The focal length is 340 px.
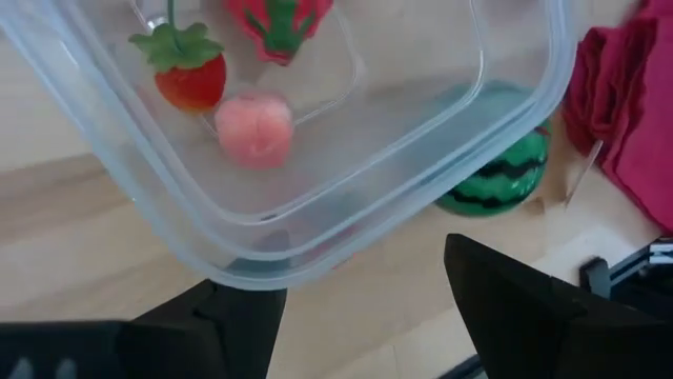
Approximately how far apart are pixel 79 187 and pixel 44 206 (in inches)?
0.49

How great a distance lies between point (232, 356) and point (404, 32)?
164 millimetres

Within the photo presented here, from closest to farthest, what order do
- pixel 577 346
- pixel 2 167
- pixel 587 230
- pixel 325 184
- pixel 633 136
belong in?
pixel 577 346 → pixel 2 167 → pixel 325 184 → pixel 633 136 → pixel 587 230

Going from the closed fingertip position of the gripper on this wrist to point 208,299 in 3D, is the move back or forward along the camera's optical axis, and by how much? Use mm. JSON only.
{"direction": "back", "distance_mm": 45}

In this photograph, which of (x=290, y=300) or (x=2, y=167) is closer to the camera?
(x=2, y=167)

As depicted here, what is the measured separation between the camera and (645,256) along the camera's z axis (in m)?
0.306

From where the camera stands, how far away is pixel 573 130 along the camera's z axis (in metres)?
0.229

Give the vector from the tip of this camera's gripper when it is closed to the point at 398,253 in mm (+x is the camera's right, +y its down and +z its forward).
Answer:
(23, 15, 80)

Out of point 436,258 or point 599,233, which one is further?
point 599,233

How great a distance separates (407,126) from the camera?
180 mm

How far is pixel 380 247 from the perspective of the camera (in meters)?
0.184

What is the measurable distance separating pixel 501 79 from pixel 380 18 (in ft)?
0.278

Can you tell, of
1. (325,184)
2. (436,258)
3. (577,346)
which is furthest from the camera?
(436,258)

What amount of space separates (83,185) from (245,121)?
0.216ft

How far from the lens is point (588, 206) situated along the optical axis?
0.856ft

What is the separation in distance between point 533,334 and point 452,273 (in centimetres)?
3.5

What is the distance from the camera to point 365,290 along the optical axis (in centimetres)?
18.4

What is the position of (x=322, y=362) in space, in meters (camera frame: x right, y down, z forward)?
(-0.009, 0.090, 0.180)

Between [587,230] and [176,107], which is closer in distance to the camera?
[176,107]

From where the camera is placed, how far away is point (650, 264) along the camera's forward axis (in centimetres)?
31.1

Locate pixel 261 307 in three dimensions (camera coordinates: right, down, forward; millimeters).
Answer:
(-18, 27, 79)

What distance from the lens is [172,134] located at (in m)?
0.134

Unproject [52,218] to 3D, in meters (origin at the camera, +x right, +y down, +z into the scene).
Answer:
(-0.104, 0.009, 0.122)

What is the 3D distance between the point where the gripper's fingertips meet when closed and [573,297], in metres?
0.057

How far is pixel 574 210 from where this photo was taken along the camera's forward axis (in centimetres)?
25.4

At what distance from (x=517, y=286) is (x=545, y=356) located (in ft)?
0.043

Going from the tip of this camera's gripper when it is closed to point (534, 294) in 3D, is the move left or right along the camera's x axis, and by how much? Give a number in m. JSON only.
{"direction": "right", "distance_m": 0.028}
